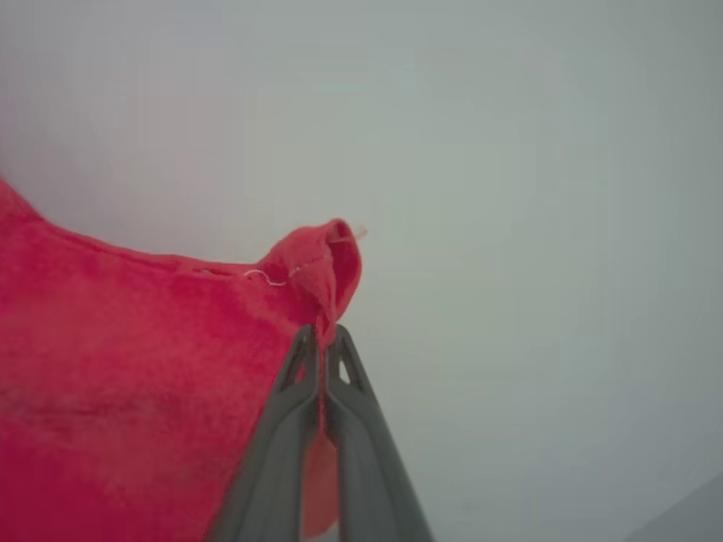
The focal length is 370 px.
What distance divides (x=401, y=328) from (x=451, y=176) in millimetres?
121

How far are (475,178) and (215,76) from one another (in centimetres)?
20.0

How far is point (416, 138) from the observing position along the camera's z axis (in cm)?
27.2

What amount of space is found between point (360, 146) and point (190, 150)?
4.86 inches

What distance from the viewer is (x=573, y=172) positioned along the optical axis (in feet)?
0.937

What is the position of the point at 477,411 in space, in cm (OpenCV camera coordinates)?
(8.0, 9.8, 27.0)

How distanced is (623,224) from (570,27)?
0.144 meters

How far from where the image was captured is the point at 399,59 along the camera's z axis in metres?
0.268

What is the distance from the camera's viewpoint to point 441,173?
0.902ft

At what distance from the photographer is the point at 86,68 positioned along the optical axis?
244 millimetres

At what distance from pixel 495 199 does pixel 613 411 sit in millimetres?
161

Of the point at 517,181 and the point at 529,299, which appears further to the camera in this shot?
the point at 517,181

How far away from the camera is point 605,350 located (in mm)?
226

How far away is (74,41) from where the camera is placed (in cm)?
23.5

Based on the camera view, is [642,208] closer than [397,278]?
No

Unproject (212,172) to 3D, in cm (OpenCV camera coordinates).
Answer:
(-10.9, -7.2, 26.1)

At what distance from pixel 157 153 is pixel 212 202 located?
59 millimetres

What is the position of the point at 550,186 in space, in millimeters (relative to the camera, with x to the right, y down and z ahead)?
(135, -61, 284)

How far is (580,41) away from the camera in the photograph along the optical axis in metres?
0.277

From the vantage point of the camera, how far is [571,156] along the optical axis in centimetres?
28.5
